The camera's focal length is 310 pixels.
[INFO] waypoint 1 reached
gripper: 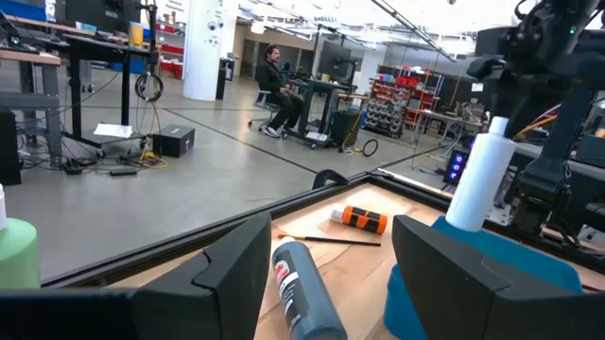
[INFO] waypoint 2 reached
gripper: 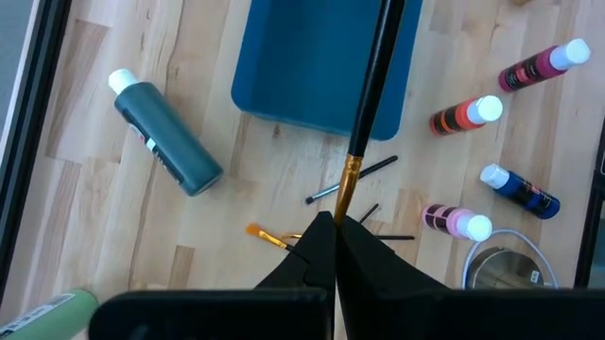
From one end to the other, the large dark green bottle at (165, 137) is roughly 17 centimetres.
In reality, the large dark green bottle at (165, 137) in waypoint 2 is 5 centimetres wide.
